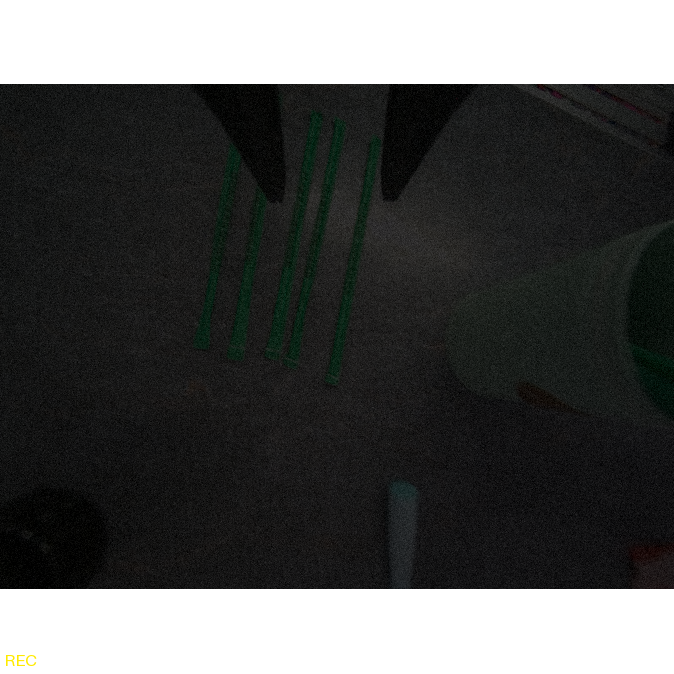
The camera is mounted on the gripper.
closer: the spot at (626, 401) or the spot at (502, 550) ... spot at (626, 401)
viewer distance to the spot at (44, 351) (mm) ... 237
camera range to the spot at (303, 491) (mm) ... 261
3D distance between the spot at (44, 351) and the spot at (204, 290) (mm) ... 137
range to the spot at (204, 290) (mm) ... 261
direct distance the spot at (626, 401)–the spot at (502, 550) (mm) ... 225
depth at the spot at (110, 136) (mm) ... 258
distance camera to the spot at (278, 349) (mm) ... 265
